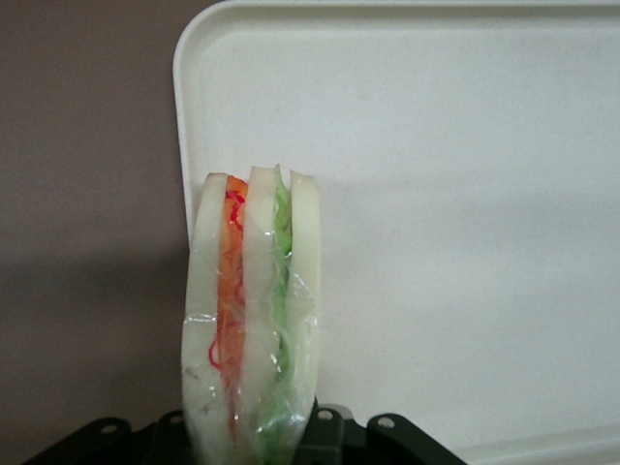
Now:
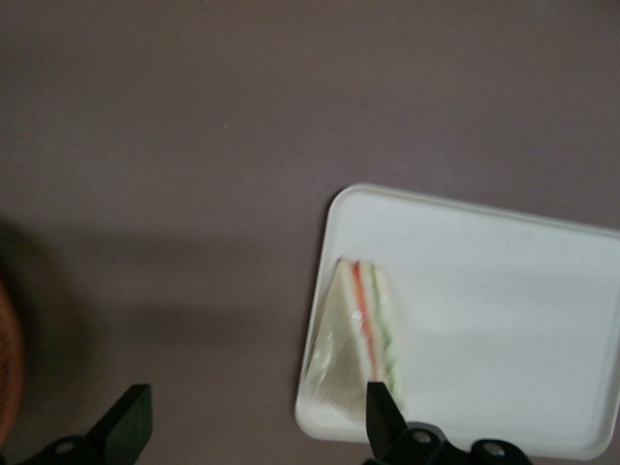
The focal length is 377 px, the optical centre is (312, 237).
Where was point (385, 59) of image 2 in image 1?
out of view
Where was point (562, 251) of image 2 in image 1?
out of view
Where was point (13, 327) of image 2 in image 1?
out of view
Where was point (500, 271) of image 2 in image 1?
[544, 138]
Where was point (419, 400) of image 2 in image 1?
[448, 412]
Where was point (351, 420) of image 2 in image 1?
out of view
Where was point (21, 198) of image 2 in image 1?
out of view
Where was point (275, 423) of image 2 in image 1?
out of view
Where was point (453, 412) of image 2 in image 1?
[516, 418]
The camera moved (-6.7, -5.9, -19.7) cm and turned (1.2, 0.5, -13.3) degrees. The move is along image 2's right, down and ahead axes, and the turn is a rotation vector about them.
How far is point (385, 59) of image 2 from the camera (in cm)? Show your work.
In image 1: out of view, so can't triangulate
Estimated depth ~ 38.5 cm
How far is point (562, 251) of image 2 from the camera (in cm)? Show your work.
In image 1: out of view, so can't triangulate
Estimated depth ~ 42.3 cm
